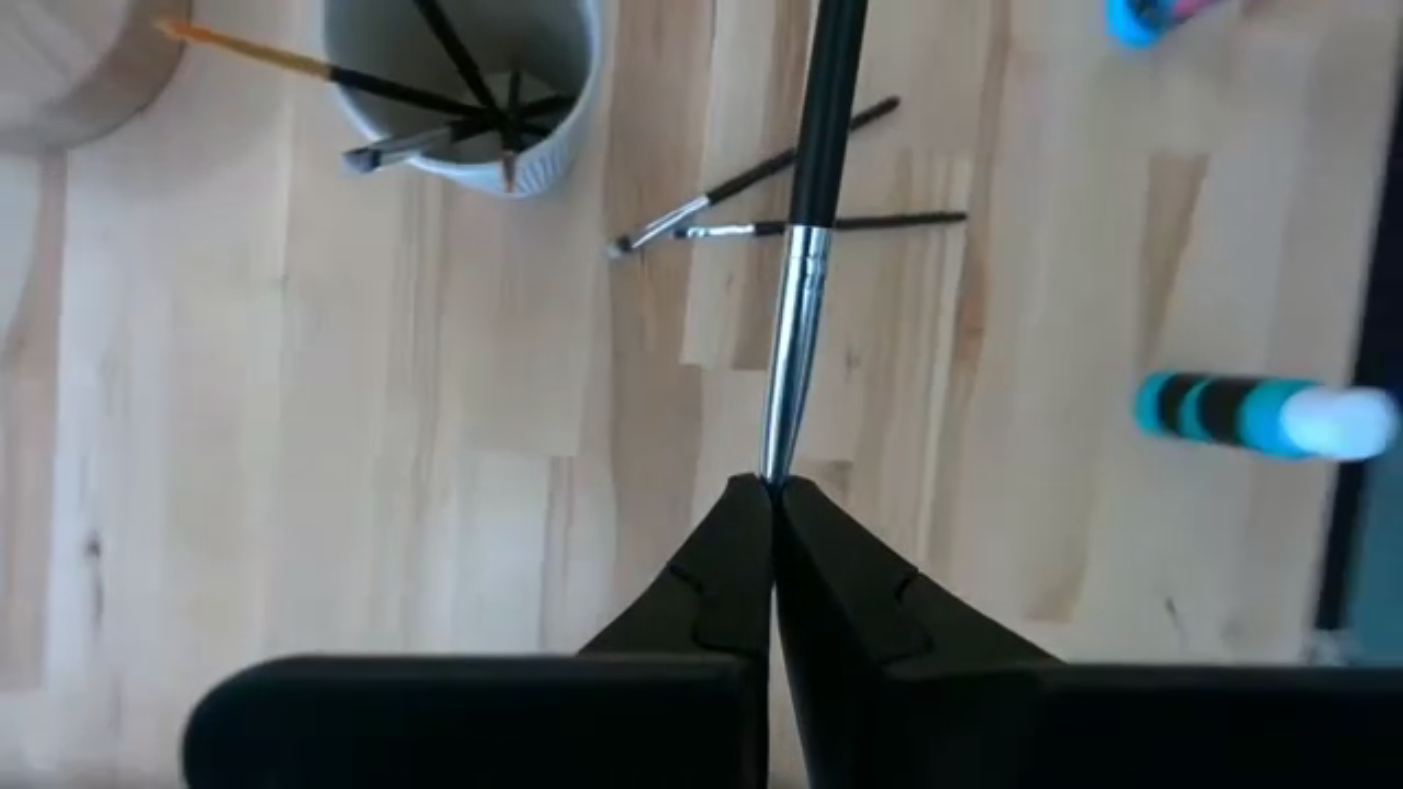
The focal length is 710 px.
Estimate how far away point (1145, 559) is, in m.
0.369
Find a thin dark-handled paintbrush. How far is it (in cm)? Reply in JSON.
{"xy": [768, 229], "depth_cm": 33.1}
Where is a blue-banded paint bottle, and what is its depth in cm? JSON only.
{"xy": [1283, 417], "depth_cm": 28.6}
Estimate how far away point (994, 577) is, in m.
0.360
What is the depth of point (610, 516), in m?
0.334
